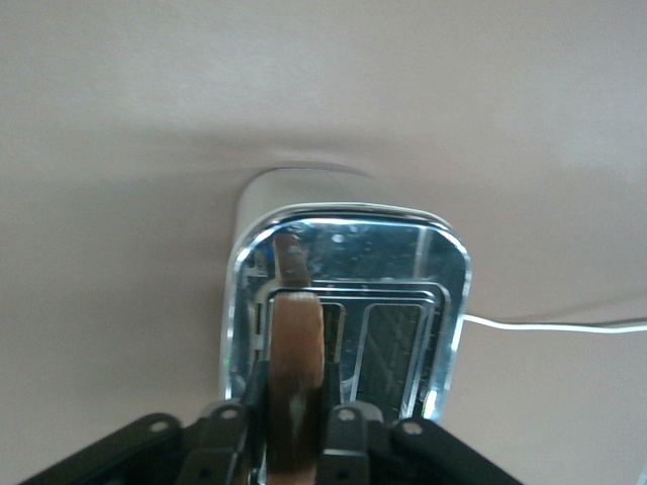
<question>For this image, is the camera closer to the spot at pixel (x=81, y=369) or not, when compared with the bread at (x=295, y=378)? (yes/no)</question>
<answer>no</answer>
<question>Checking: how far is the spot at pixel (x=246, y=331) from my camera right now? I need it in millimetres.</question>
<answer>234 millimetres</answer>
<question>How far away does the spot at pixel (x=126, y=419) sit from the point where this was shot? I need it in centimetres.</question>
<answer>44.0 centimetres</answer>
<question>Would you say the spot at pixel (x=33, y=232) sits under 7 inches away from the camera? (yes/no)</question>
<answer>no</answer>
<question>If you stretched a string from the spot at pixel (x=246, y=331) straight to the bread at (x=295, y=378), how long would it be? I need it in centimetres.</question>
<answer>10.2 centimetres</answer>
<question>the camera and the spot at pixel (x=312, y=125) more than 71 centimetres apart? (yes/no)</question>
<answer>no</answer>
